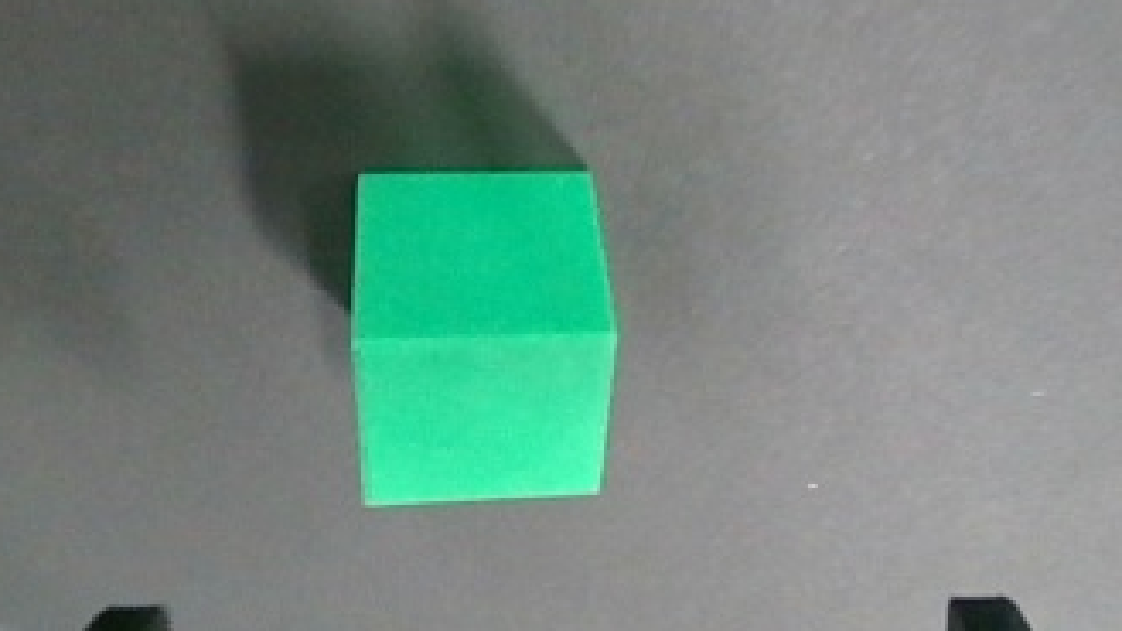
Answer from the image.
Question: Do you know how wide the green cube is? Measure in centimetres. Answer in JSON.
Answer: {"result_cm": 3.4}

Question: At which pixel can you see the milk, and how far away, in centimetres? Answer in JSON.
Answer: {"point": null, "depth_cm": null}

